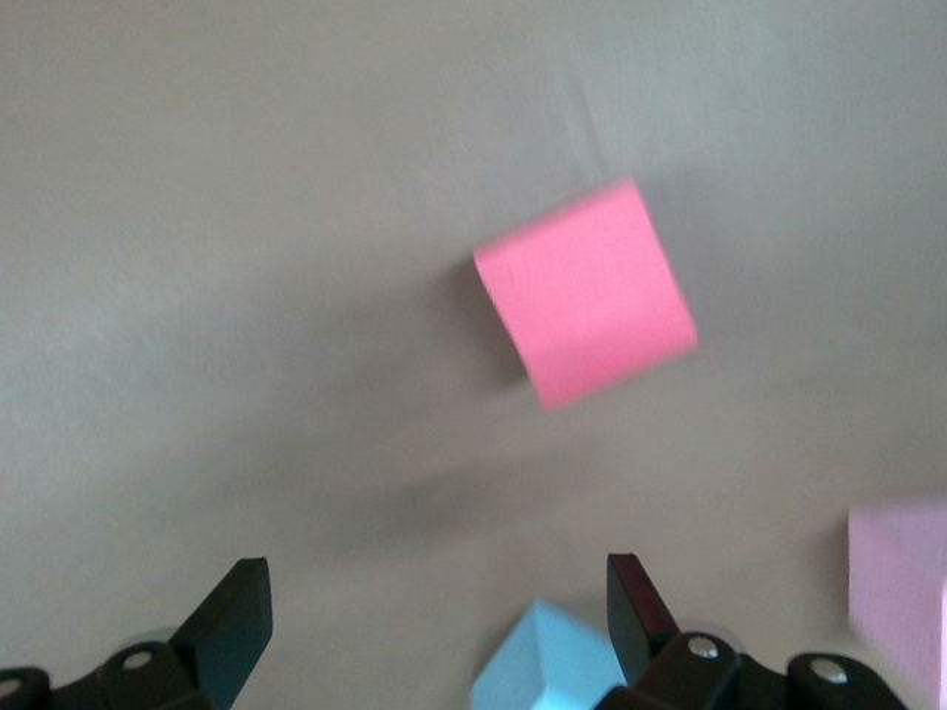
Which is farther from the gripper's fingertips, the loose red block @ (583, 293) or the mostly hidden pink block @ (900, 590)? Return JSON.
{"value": "mostly hidden pink block"}
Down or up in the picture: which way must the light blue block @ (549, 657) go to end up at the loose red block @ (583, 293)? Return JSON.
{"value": "up"}
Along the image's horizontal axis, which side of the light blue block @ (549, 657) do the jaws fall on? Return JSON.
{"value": "left"}
